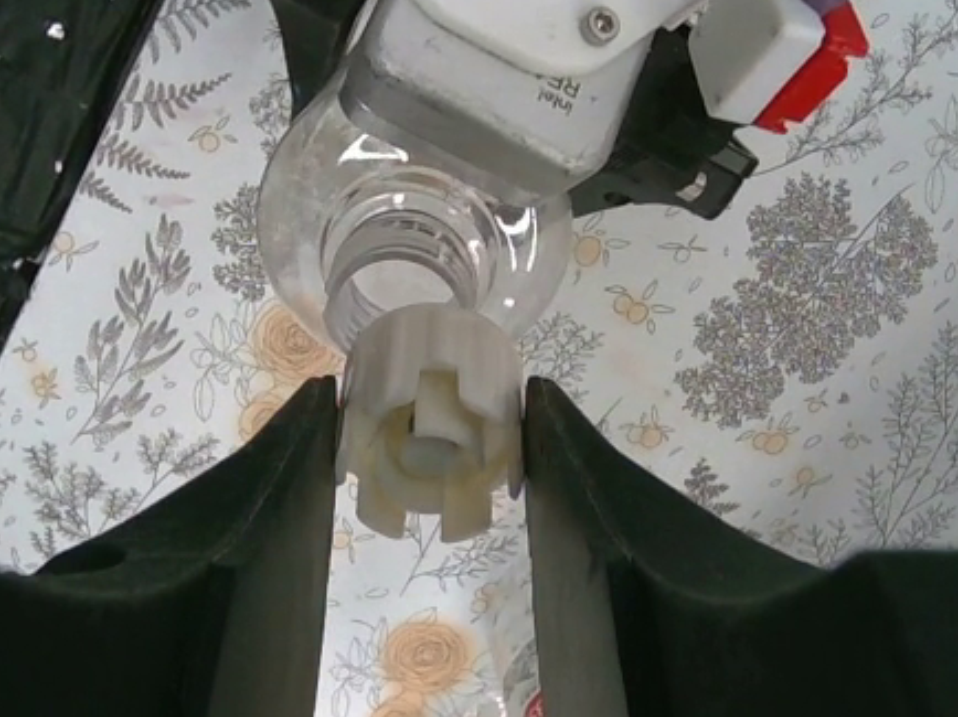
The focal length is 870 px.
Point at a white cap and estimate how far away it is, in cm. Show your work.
Position in the image: (429, 442)
Edge pixels: (430, 305), (430, 512)
Apparent span = 512 - 305 = 207 px
True span ≈ 3.5 cm
Distance = focal length * true span / apparent span = 870 * 3.5 / 207 = 14.7 cm
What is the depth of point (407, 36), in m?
0.126
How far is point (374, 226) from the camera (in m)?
0.158
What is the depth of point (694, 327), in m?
0.383
